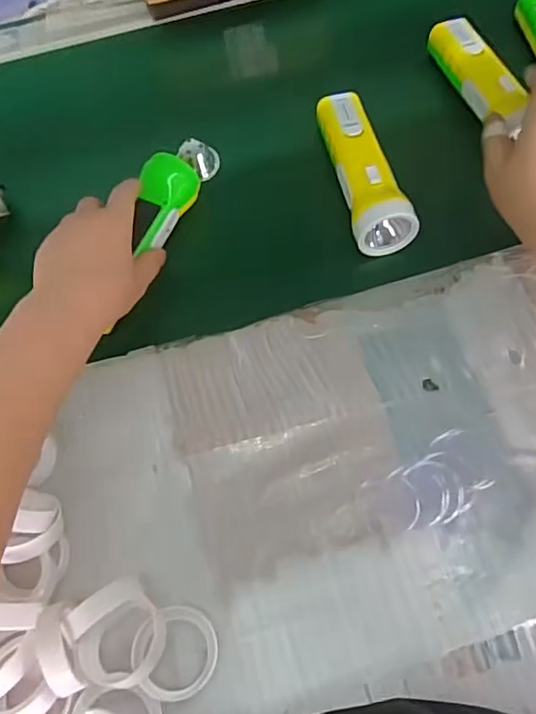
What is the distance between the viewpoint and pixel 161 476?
409 mm

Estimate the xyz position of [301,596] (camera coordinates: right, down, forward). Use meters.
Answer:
(0.023, 0.164, 0.377)

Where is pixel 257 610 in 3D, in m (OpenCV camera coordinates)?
(-0.007, 0.173, 0.375)

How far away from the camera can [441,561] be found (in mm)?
383

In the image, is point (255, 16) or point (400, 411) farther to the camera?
point (255, 16)

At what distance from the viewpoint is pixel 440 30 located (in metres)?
0.50

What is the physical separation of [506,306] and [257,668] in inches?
12.90

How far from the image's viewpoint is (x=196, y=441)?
0.41 meters

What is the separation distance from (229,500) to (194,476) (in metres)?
0.03

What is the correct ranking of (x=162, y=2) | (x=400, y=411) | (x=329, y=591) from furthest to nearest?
(x=162, y=2) → (x=400, y=411) → (x=329, y=591)

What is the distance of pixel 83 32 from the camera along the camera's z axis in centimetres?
55.8

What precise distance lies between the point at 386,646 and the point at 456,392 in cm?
18.8

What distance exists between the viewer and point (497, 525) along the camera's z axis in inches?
15.42

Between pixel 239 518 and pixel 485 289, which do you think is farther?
pixel 485 289

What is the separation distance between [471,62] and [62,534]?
1.682 ft

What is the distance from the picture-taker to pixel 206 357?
44.0 cm

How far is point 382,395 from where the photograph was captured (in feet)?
1.40

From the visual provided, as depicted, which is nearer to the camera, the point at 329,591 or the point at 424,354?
the point at 329,591

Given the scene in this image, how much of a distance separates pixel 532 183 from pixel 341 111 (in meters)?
0.18

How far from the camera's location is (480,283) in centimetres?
45.2

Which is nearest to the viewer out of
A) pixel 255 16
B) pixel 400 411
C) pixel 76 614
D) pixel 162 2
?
pixel 76 614

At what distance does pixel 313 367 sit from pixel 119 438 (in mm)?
159

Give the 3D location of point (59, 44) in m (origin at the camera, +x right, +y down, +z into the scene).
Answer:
(-0.210, -0.315, 0.555)
